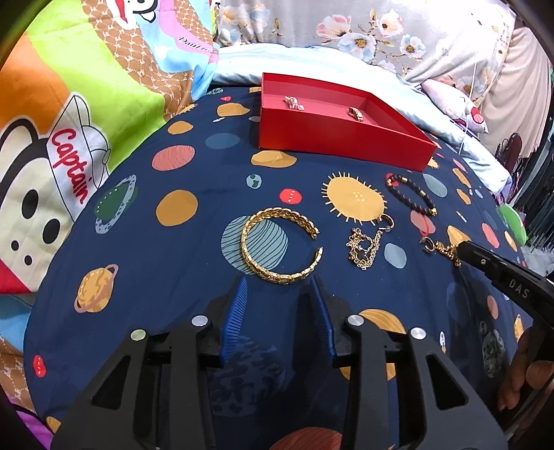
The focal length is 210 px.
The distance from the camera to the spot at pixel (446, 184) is 259 millimetres.
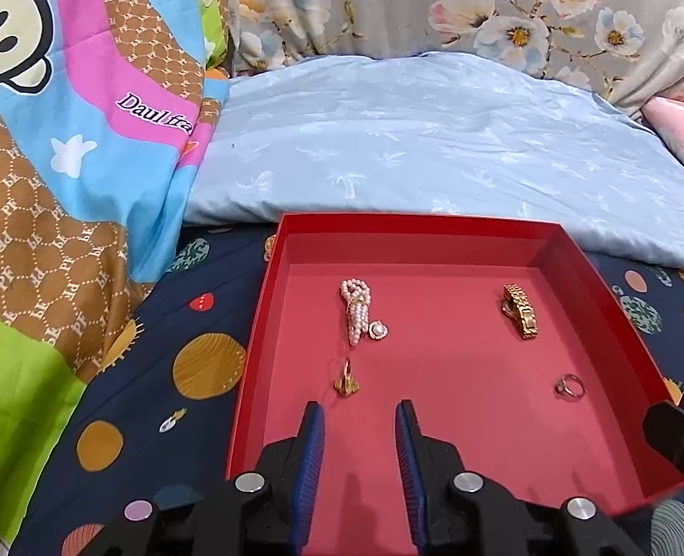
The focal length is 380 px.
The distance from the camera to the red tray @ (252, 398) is 180 millimetres.
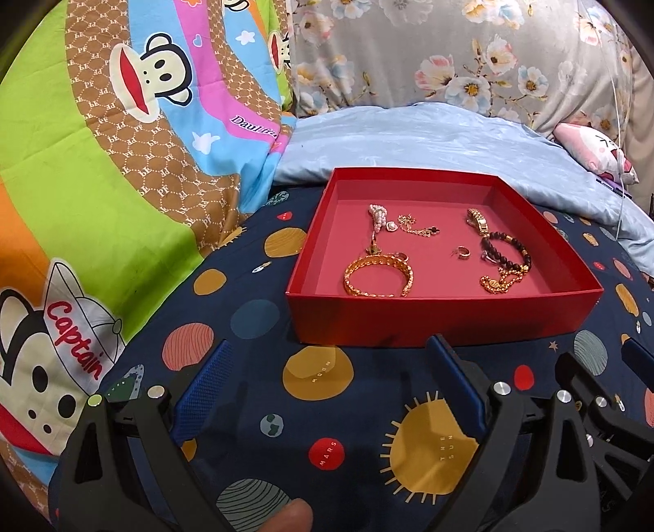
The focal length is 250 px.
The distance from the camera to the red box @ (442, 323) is 137 millimetres.
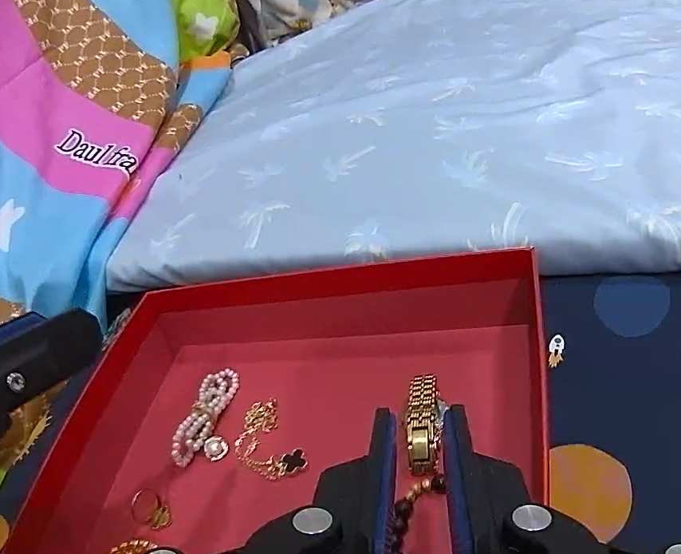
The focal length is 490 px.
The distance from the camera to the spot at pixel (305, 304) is 275 millimetres.
